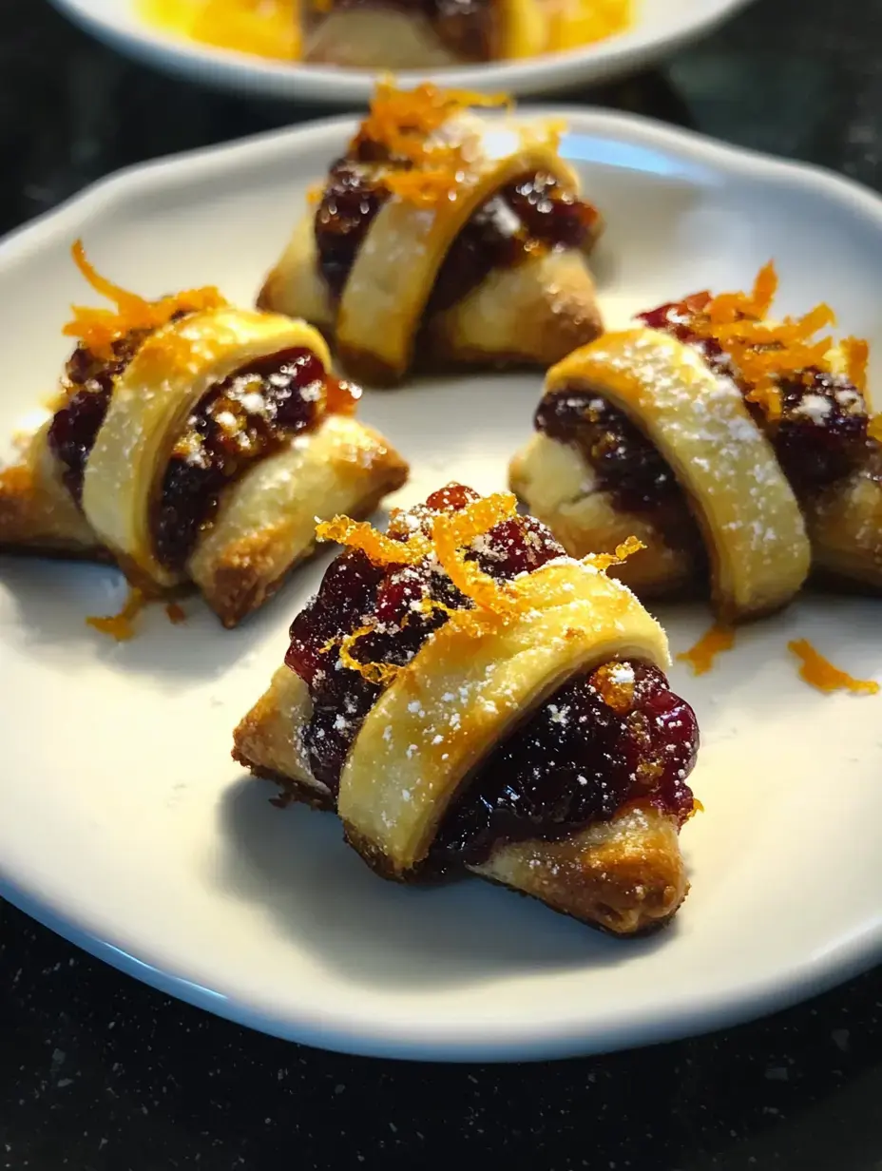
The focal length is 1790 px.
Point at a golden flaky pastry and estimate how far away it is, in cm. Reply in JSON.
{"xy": [487, 713], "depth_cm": 20.7}
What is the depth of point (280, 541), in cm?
26.2
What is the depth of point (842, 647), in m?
0.248
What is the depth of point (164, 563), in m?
0.262
